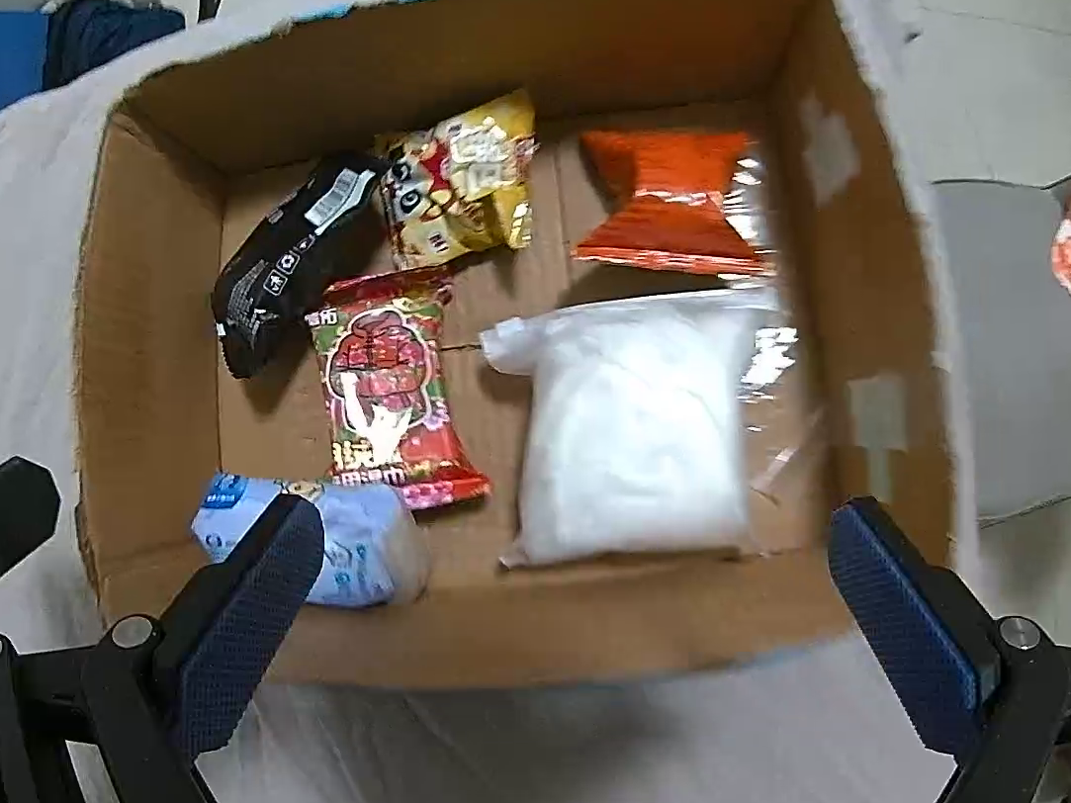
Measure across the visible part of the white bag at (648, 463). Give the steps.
Physical size ≈ 10.7 cm
Opposite edges: (632, 298), (658, 553)
Size in pixels = sqrt((658 - 632)^2 + (553 - 298)^2) = 256 px
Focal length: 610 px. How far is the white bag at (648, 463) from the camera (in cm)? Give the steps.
Distance = focal length * physical size / size in pixels = 610 * 10.7 / 256 = 25.5 cm
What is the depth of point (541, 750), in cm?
26.0
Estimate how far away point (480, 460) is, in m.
0.29
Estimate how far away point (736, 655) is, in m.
0.17
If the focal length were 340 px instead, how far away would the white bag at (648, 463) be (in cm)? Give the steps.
Distance = focal length * physical size / size in pixels = 340 * 10.7 / 256 = 14.2 cm
